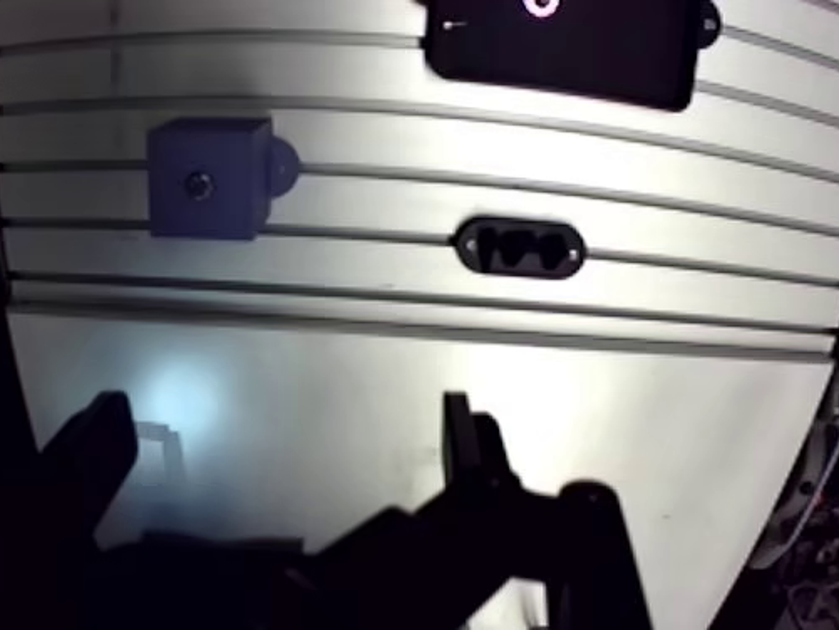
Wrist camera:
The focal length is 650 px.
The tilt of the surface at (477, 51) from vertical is 86°.
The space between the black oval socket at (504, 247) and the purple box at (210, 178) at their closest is 127 mm.
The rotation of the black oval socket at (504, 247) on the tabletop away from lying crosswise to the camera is 4°.
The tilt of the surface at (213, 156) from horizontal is 2°.
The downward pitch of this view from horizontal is 68°.
